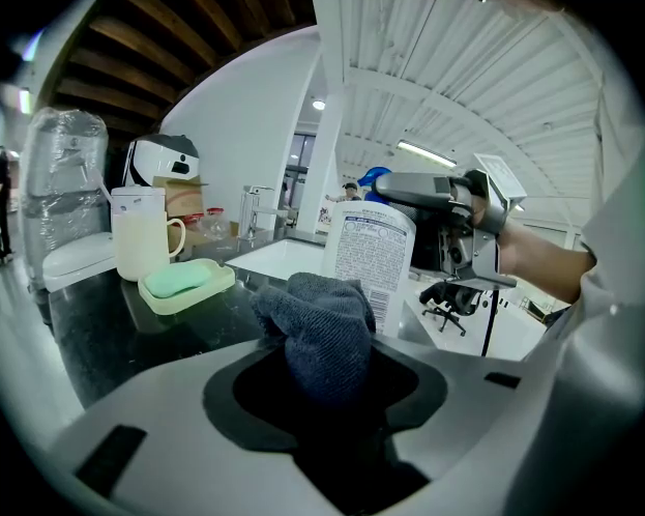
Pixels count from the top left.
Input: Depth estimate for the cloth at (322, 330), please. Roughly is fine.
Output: 8 cm
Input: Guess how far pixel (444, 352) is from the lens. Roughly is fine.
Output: 7 cm
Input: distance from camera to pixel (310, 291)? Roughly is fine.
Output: 10 cm
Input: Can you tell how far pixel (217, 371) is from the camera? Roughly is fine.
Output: 6 cm
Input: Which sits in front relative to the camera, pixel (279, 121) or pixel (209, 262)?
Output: pixel (209, 262)
